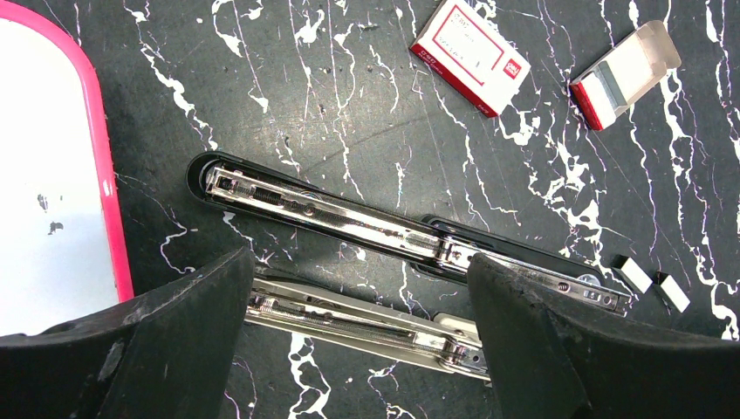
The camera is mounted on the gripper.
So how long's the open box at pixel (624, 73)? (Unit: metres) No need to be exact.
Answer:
0.08 m
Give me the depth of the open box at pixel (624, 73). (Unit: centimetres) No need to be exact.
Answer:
26 cm
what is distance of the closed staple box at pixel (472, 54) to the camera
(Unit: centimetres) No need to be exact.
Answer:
22 cm
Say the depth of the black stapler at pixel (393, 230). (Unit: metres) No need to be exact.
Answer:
0.21 m
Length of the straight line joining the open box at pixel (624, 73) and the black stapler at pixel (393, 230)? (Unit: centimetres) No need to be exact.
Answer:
20 cm
